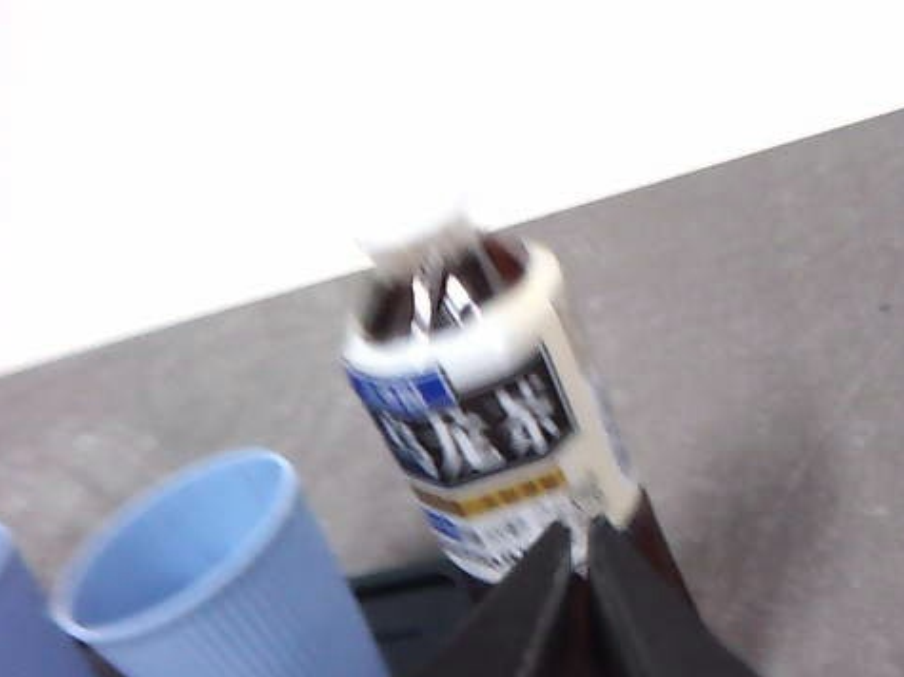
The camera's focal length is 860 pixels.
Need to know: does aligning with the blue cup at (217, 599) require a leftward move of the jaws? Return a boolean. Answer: true
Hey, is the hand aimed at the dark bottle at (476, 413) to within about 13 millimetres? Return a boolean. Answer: false
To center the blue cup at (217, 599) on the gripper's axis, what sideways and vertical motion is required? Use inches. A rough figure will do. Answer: left 4 inches and down 4 inches
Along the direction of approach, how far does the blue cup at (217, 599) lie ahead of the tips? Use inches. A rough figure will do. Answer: about 4 inches
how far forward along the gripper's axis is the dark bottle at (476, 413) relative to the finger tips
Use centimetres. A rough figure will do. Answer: about 8 centimetres
